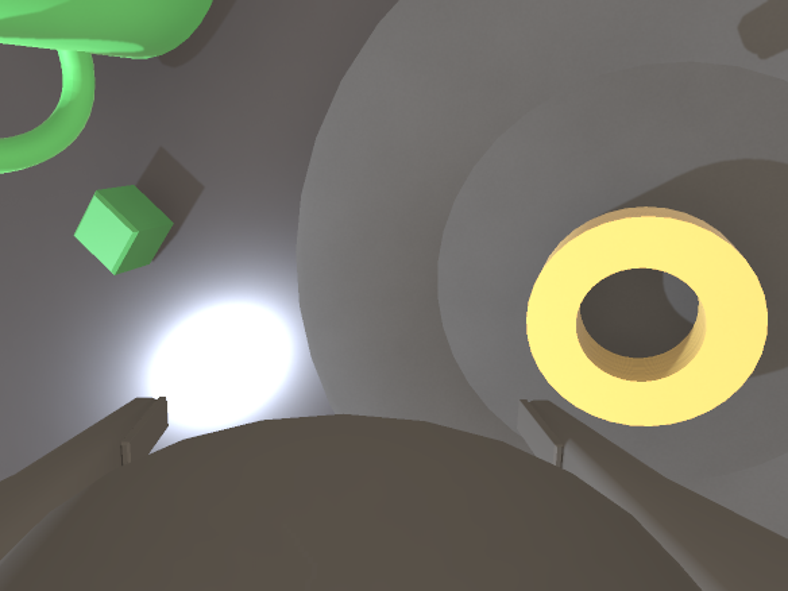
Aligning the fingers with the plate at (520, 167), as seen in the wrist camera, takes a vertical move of 52 mm up.
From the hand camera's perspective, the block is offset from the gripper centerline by 31 mm up.
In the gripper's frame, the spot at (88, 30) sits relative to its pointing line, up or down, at 91 mm up.
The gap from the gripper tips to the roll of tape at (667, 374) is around 95 mm.
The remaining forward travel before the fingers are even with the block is 102 mm.
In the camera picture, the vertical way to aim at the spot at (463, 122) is up.
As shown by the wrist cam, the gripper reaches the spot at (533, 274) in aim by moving up.
